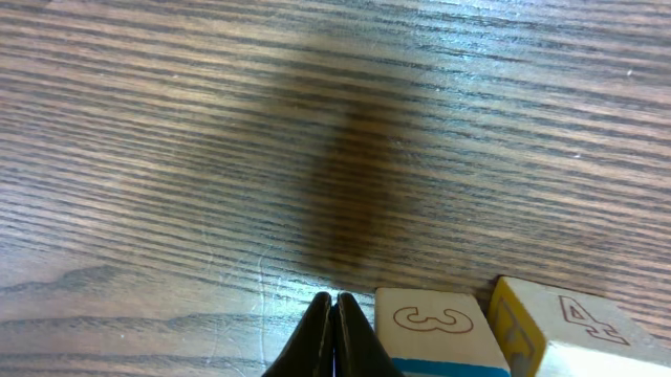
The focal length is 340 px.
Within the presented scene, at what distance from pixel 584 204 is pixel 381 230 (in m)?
0.056

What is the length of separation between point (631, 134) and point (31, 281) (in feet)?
0.641

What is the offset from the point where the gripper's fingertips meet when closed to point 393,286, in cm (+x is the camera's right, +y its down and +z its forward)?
(1.9, -0.4, 1.0)

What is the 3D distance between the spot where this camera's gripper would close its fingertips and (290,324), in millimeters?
25

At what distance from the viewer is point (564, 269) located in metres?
0.097

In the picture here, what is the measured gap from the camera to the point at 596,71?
84mm

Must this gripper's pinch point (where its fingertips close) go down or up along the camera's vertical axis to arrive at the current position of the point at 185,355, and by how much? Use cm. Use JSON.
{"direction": "down", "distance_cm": 2.6}

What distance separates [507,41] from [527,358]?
7.7 cm

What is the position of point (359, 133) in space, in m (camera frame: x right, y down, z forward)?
(0.007, -0.015, 0.095)

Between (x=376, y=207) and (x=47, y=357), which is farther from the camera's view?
(x=47, y=357)

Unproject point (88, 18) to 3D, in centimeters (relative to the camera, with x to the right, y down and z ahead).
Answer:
(-7.0, -4.8, 9.7)

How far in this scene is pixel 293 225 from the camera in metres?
0.104

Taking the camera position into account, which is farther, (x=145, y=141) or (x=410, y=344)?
(x=145, y=141)

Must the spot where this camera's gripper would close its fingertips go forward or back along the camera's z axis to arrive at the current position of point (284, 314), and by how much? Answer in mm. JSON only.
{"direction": "forward", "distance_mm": 17}

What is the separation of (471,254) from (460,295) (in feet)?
0.044

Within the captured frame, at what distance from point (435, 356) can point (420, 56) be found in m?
0.074

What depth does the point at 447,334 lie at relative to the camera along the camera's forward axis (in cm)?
8.4

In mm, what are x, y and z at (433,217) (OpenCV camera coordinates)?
(29, 9, 98)

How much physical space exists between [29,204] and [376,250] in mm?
117

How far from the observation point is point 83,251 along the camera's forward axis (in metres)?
0.116

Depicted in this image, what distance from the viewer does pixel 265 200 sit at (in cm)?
10.3

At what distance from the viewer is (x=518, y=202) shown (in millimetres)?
94

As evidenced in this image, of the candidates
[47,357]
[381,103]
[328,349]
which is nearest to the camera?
[328,349]

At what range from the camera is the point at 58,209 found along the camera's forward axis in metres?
0.113

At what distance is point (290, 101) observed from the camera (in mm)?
95

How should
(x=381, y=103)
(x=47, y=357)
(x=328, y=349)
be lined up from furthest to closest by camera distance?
(x=47, y=357), (x=381, y=103), (x=328, y=349)

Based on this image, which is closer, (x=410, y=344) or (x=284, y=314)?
(x=410, y=344)
